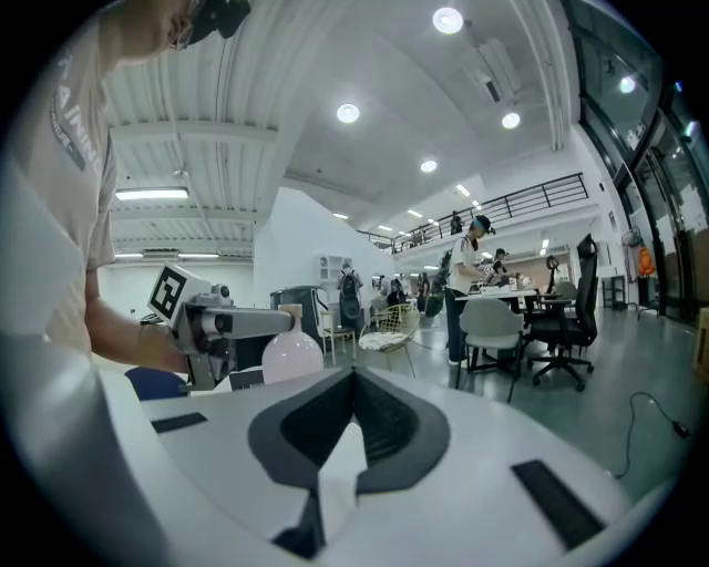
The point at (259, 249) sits 246.5 centimetres from the camera.
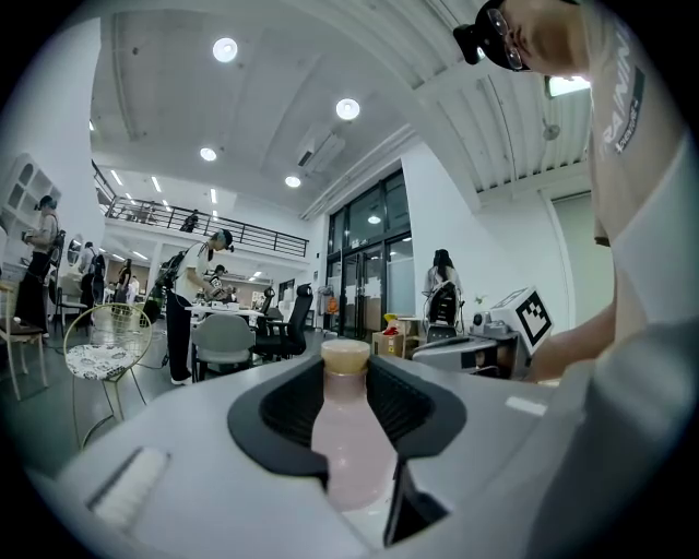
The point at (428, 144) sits 123.7 centimetres from the camera.
